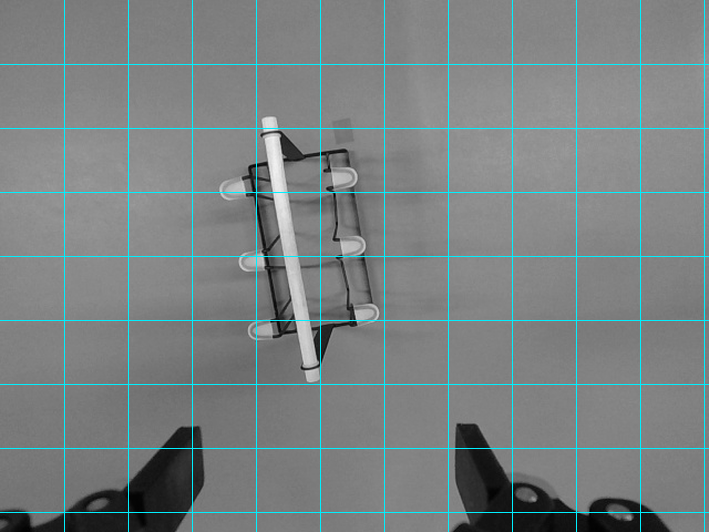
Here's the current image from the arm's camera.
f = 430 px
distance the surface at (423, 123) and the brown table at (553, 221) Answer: 8.4 in
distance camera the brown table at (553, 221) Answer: 22.2 in
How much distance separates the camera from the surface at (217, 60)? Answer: 21.4 in
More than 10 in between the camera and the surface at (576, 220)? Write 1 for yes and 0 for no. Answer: 1
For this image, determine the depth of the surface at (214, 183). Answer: 22.2 in
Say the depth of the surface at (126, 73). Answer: 21.5 in
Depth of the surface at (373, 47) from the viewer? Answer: 21.2 in
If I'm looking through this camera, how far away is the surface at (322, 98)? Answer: 21.5 in
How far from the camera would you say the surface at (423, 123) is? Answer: 21.6 in
